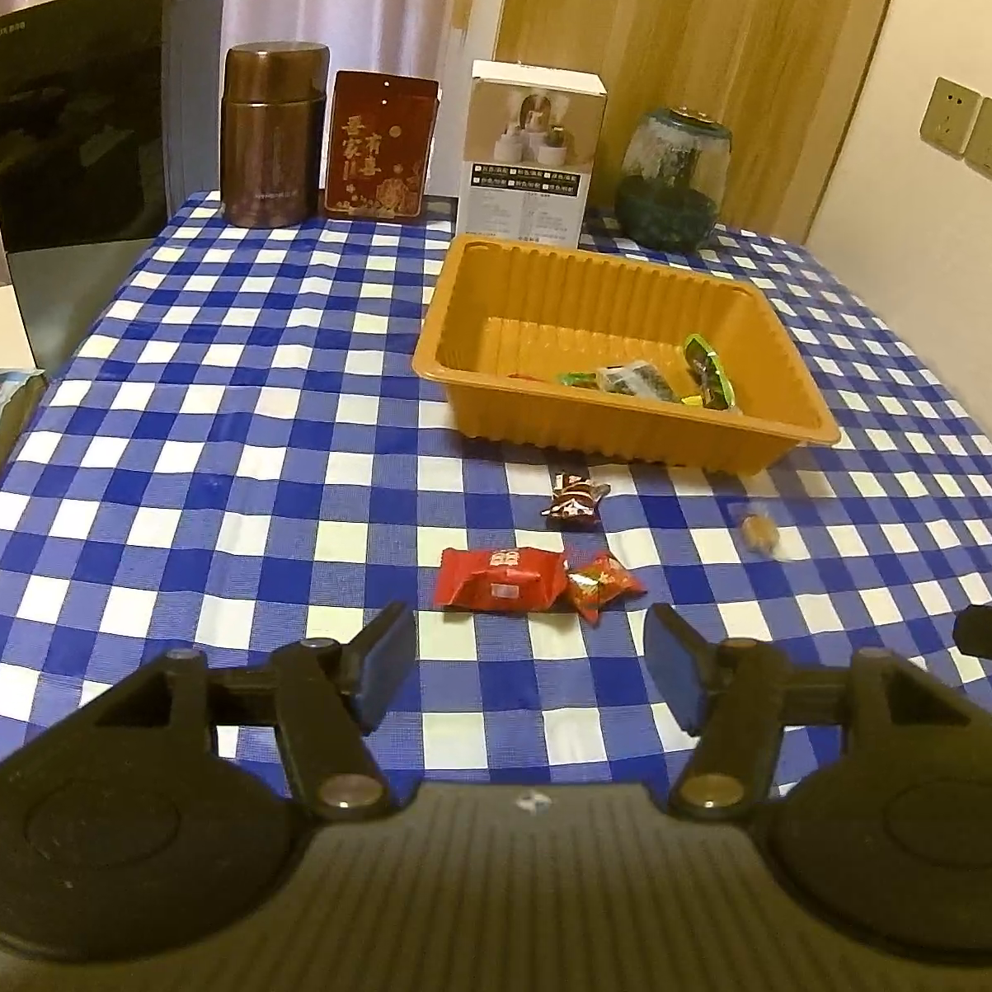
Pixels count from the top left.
1. Real-world size check: the red foil snack packet or the orange ribbed plastic tray near (x=747, y=290), which is smaller?
a. the red foil snack packet
b. the orange ribbed plastic tray
a. the red foil snack packet
2. When the orange ribbed plastic tray near (x=747, y=290) is moved to the brown wrapped candy, is the motion up or down in the image?
a. up
b. down
b. down
3. If someone dragged the orange ribbed plastic tray near (x=747, y=290) to the red foil snack packet, would that drag bring the object closer to the camera or farther from it?
a. closer
b. farther
a. closer
4. In the frame, is the orange ribbed plastic tray near (x=747, y=290) to the right or to the left of the red foil snack packet?
a. left
b. right
b. right
5. Compared with the brown wrapped candy, is the orange ribbed plastic tray near (x=747, y=290) further right or left in the photo?
a. right
b. left
a. right
6. Toward the orange ribbed plastic tray near (x=747, y=290), does the red foil snack packet need to move up or down in the image?
a. down
b. up
b. up
